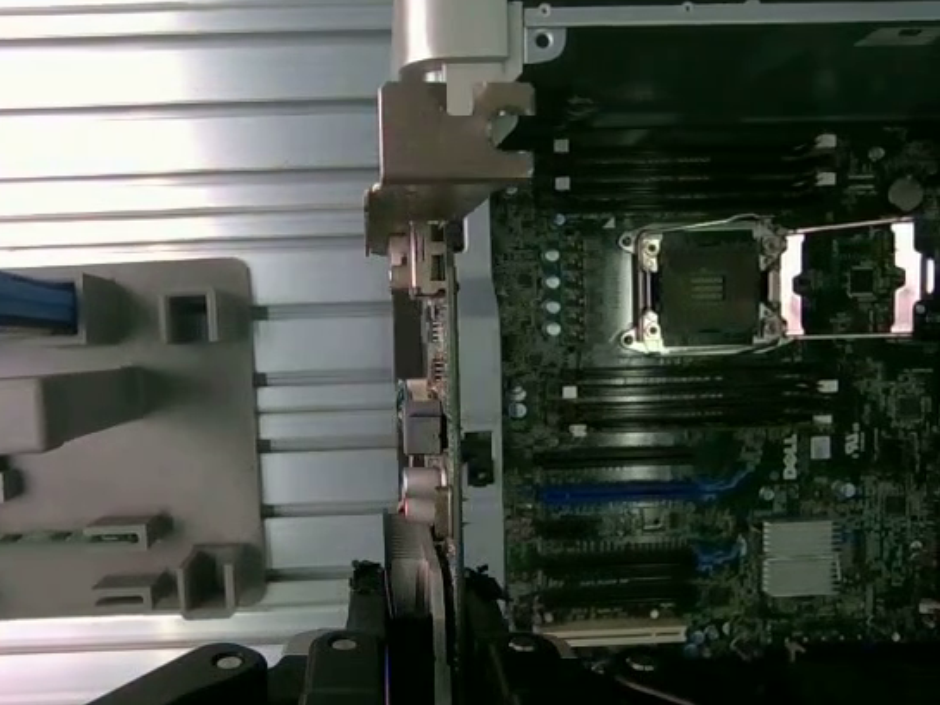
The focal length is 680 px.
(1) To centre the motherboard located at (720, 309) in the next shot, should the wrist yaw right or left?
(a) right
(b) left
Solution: (a) right
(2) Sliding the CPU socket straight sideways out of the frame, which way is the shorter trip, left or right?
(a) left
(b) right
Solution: (b) right
